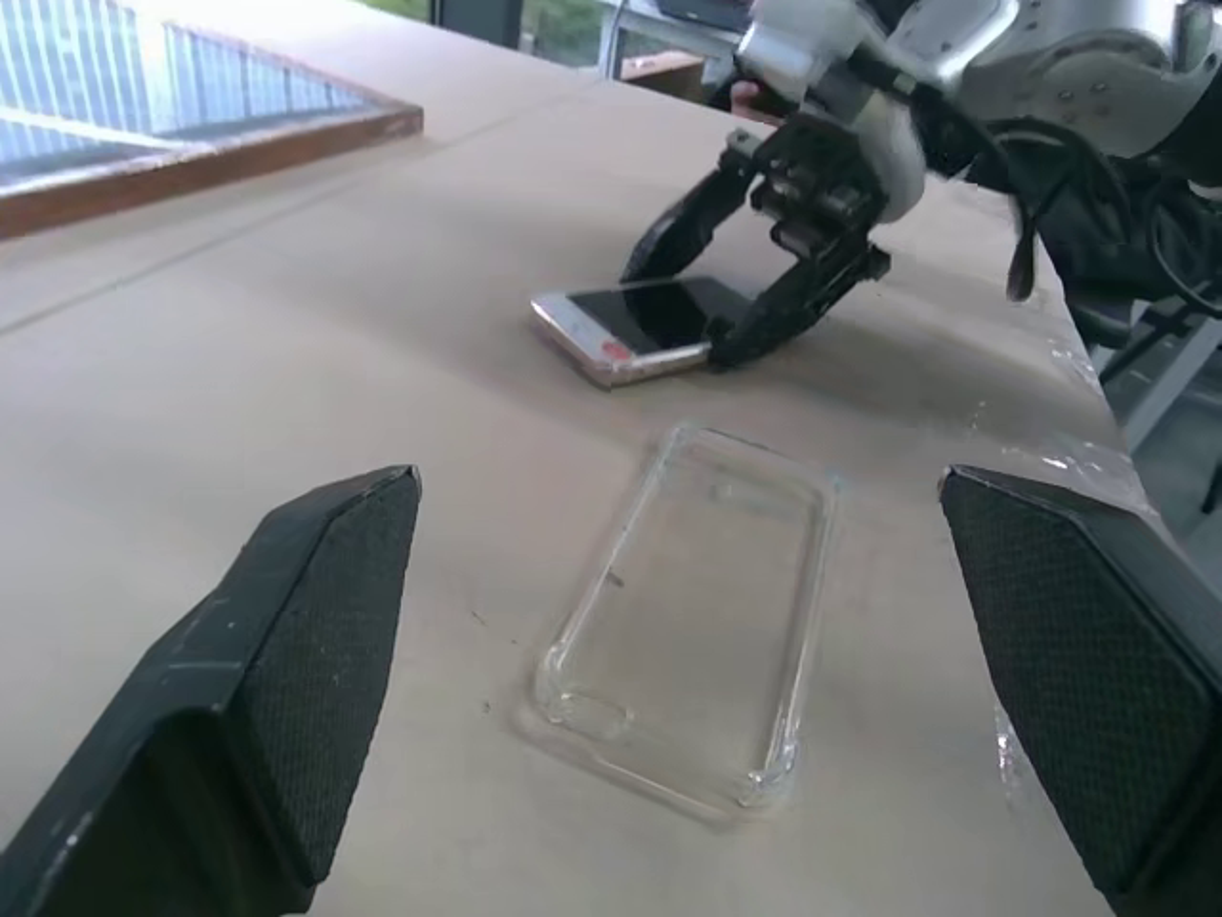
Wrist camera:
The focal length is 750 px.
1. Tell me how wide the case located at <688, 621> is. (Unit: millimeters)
Around 56 millimeters
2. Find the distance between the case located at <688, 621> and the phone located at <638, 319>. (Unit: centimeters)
Around 13.6 centimeters
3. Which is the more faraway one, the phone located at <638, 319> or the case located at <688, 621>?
The phone
